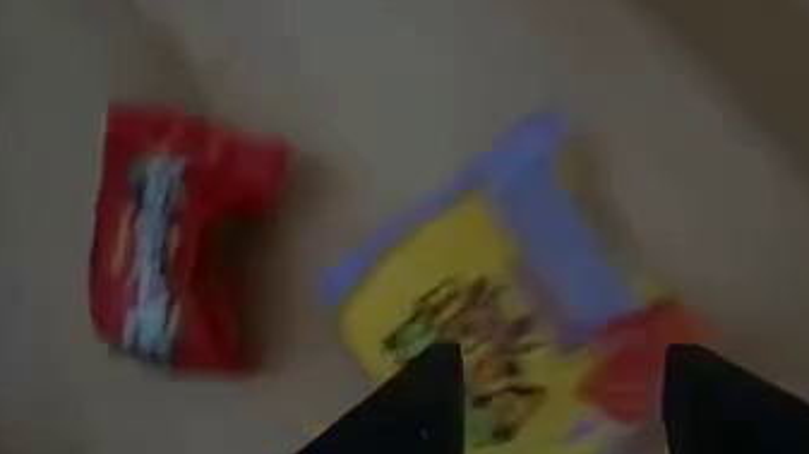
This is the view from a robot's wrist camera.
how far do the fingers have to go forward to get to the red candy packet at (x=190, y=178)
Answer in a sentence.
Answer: The red candy packet at (x=190, y=178) lies ahead of the gripper tips, along the gripper axis, by 10.7 cm.
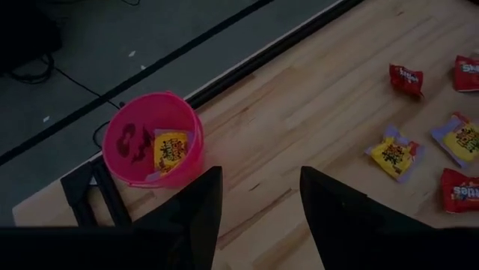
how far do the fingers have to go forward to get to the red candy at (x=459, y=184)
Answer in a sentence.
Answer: The red candy at (x=459, y=184) lies ahead of the gripper tips, along the gripper axis, by 22.9 cm.
